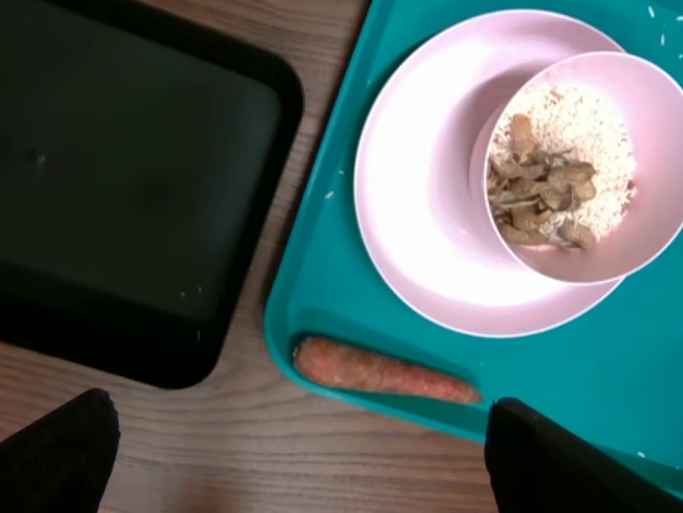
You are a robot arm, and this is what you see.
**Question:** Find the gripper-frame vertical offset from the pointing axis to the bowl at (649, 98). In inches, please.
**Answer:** 1.1 up

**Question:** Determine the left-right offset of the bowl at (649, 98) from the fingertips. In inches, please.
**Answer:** 7.4 to the right

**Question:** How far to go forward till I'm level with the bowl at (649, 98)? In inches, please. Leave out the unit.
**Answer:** 7.9

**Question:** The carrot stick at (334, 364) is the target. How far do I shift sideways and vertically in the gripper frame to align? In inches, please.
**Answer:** 0.7 to the right, 4.6 down

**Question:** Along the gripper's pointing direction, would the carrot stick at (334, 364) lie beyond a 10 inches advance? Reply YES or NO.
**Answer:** NO.

